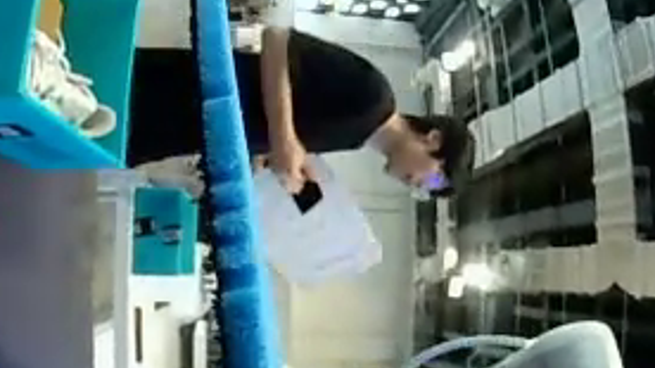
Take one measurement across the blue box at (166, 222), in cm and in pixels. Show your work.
True size ~ 27.5 cm
Edge pixels: (166, 188), (166, 274)
Apparent size = 274 - 188 = 86 px
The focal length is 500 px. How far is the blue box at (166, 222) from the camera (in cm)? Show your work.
Depth = focal length * true size / apparent size = 500 * 27.5 / 86 = 159.9 cm
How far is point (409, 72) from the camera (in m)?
8.864
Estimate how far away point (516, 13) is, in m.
7.259
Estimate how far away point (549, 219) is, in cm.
670.9
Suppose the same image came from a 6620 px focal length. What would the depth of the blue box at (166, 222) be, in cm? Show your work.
Depth = focal length * true size / apparent size = 6620 * 27.5 / 86 = 2116.9 cm
